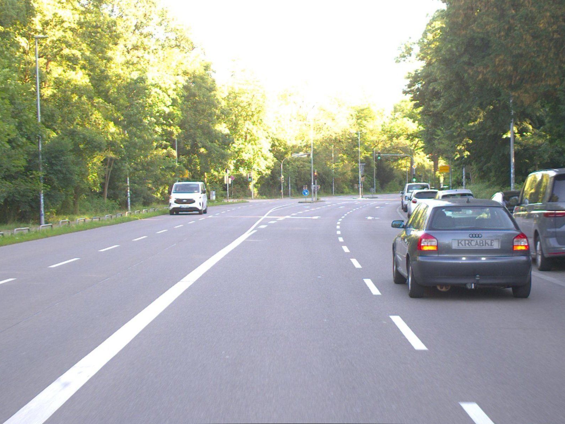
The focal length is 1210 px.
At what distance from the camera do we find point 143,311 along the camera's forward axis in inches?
599

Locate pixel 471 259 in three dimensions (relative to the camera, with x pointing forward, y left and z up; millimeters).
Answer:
(15712, -2457, -610)

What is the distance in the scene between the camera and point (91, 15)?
6044cm

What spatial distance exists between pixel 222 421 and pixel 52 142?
48719 mm

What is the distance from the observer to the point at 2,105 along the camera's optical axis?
139 ft

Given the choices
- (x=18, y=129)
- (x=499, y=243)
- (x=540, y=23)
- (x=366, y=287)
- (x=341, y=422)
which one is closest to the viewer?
(x=341, y=422)

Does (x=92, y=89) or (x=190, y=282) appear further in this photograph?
(x=92, y=89)

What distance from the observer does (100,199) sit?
256 ft

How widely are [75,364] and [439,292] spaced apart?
21.7 feet

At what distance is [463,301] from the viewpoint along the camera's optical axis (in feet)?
54.8

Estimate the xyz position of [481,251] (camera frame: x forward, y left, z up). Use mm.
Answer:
(15699, -2591, -508)

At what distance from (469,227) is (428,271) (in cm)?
241

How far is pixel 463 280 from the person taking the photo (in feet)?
51.7

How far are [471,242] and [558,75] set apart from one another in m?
19.7

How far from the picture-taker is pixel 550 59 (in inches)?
1328

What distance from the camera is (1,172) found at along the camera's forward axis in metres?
48.0

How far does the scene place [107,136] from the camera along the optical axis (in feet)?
194

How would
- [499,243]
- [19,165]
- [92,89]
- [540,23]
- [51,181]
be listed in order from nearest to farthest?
[499,243]
[540,23]
[19,165]
[51,181]
[92,89]

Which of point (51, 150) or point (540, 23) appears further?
point (51, 150)

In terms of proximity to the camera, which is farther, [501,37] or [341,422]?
[501,37]

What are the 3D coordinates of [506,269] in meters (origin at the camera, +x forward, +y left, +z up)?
(15.65, -2.90, -0.73)

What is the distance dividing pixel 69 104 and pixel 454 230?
4566cm

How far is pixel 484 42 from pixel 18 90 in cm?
2052
